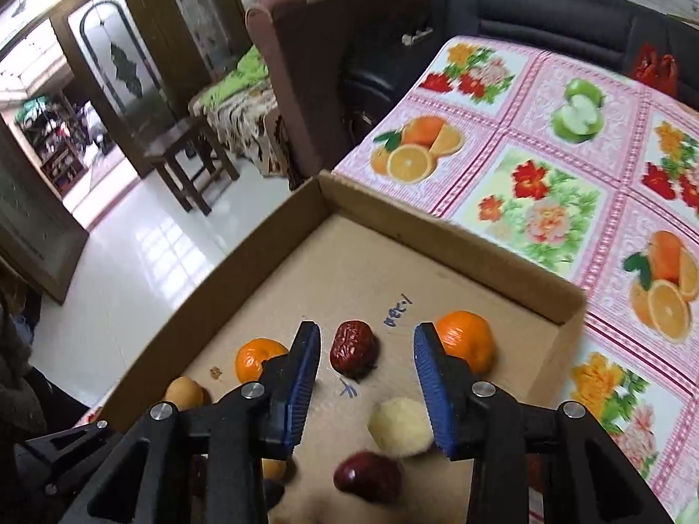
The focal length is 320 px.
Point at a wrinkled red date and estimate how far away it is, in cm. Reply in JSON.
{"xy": [353, 348], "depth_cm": 16.5}
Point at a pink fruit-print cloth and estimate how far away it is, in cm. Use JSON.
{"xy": [611, 184], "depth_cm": 19.7}
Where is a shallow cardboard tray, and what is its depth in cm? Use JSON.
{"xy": [458, 246], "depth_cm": 18.3}
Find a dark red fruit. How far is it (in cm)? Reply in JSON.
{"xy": [367, 475], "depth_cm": 12.0}
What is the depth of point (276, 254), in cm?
23.1
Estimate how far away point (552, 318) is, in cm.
16.3
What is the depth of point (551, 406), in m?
0.113
